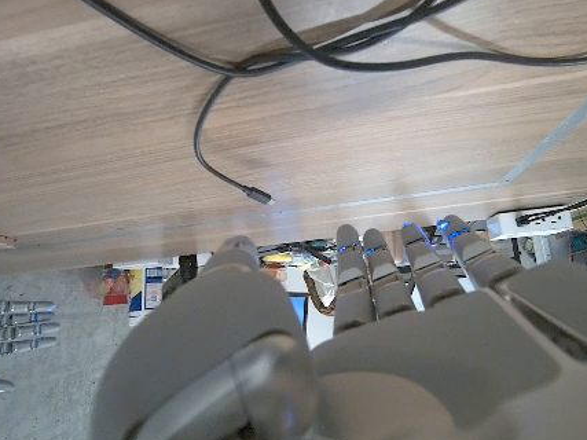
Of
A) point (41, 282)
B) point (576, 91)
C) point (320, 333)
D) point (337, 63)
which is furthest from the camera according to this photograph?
point (320, 333)

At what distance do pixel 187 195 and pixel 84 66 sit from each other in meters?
0.220

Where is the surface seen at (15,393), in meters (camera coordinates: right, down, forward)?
(-0.797, 0.472, 1.000)

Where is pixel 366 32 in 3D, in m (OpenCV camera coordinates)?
(0.040, -0.091, 0.162)

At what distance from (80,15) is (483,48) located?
0.697 ft

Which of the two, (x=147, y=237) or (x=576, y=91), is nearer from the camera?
(x=576, y=91)

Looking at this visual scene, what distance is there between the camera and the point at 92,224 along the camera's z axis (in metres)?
0.515

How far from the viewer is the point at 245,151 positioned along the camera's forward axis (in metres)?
0.295

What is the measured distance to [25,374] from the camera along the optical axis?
3.374 ft

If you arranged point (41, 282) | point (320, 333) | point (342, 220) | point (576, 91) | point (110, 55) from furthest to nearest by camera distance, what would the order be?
1. point (320, 333)
2. point (41, 282)
3. point (342, 220)
4. point (576, 91)
5. point (110, 55)

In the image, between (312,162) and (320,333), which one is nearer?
(312,162)

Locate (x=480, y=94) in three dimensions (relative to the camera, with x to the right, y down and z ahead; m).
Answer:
(0.140, -0.086, 0.214)

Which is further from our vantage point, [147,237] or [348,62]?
[147,237]

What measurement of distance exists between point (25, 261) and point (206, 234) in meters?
0.456

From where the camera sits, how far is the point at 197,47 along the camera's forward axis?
17.9cm

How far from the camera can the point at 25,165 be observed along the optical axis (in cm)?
31.4

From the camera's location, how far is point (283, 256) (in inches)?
42.09

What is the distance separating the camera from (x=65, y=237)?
0.585m

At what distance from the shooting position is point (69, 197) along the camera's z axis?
398mm

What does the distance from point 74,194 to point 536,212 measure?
75.0 cm

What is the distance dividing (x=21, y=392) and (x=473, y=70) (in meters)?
1.351

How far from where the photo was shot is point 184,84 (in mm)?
209

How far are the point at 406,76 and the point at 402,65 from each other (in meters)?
0.047
